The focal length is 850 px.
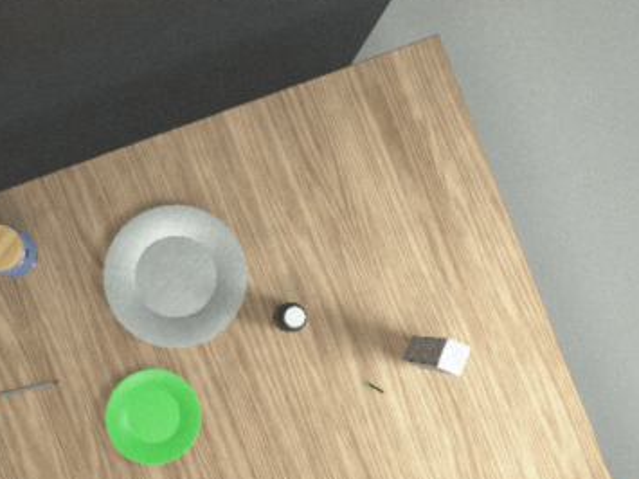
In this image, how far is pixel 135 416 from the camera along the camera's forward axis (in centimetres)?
135.4

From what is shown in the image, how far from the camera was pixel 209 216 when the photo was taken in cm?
139.4

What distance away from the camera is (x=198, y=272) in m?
1.39

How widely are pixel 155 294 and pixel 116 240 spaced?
109mm

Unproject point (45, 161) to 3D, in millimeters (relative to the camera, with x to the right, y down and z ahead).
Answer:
(-600, -173, 1833)

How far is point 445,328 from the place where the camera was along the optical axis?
1.45 metres

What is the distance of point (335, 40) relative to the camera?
1.81m

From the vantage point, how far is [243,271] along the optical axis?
4.573 ft

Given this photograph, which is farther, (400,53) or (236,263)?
(400,53)

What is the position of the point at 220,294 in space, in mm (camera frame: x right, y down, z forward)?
(-162, 90, 1390)

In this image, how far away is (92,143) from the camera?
184.2 cm

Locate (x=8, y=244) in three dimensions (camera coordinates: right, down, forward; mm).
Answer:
(-462, 6, 1230)

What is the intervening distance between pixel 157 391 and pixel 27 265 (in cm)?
29.0

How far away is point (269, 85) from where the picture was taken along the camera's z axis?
1.97 metres

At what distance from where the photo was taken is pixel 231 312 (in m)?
1.39

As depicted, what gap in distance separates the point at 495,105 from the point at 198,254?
115.9cm

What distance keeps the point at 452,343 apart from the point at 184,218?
475 mm

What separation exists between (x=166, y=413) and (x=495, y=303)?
581mm

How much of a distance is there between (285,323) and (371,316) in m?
0.18
